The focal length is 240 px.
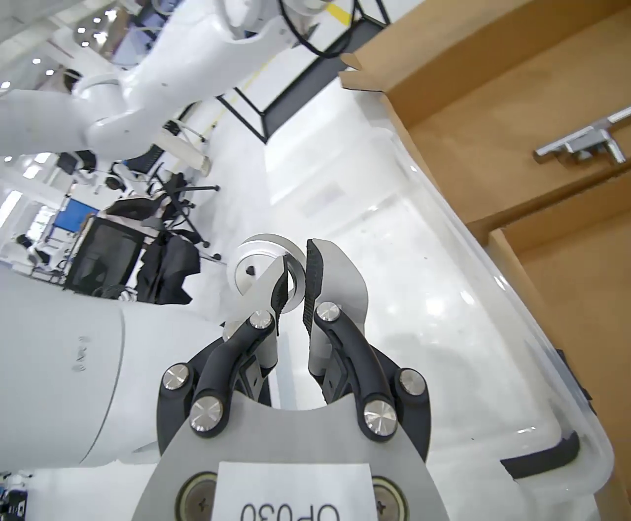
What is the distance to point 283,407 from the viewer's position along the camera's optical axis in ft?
1.01

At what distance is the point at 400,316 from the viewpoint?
0.837 feet

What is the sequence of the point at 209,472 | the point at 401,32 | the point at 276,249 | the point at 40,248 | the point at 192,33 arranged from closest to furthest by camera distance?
the point at 209,472 → the point at 276,249 → the point at 192,33 → the point at 401,32 → the point at 40,248

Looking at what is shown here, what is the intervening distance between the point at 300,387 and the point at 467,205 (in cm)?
28.8

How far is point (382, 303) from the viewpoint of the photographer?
27.2 cm

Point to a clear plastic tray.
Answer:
(444, 306)

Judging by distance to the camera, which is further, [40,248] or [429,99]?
[40,248]

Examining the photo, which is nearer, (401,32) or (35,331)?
(35,331)

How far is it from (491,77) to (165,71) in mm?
423

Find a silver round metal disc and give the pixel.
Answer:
[259,267]

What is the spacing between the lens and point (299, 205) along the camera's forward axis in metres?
0.32

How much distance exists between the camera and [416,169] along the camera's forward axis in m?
0.21

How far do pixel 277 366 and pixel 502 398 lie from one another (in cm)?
25.6

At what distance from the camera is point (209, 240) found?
221.0cm

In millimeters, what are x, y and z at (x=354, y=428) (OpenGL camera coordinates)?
(12, -42, -57)

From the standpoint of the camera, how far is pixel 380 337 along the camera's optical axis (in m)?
0.26

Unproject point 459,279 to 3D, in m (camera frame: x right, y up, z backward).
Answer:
(0.153, -0.024, -0.230)

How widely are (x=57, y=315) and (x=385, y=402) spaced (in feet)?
1.12

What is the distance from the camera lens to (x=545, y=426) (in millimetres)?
157
